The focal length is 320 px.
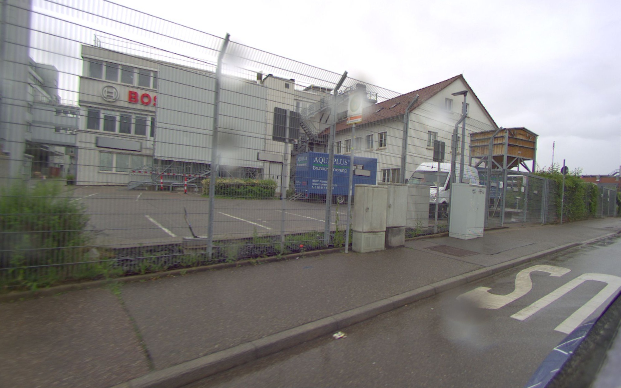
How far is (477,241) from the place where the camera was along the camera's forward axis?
9170 millimetres

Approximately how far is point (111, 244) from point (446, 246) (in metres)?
6.98

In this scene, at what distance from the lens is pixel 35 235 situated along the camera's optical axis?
398cm

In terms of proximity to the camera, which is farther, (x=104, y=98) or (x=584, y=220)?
(x=584, y=220)

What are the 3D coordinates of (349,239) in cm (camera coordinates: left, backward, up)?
(-94, -703, -103)

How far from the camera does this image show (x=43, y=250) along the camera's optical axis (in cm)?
399

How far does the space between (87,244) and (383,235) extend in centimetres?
547

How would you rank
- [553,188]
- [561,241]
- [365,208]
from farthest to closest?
[553,188] > [561,241] > [365,208]

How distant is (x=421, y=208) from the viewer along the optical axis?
955 centimetres

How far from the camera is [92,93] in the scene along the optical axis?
13.3 feet

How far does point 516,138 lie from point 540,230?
8.73 meters

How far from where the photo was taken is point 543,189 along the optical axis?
14749mm

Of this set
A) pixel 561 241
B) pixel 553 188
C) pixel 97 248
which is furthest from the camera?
pixel 553 188

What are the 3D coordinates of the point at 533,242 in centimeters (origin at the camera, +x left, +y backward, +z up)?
(-638, -901, -140)

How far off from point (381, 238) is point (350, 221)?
970 millimetres

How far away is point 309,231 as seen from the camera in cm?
713

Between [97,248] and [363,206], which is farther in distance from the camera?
[363,206]

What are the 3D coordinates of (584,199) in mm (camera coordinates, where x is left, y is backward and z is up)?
(-16378, -18882, -528)

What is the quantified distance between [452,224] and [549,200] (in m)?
9.33

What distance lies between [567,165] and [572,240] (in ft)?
26.7

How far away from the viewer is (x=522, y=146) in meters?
19.2

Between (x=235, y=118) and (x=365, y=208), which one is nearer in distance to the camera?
(x=235, y=118)

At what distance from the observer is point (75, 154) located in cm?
2932
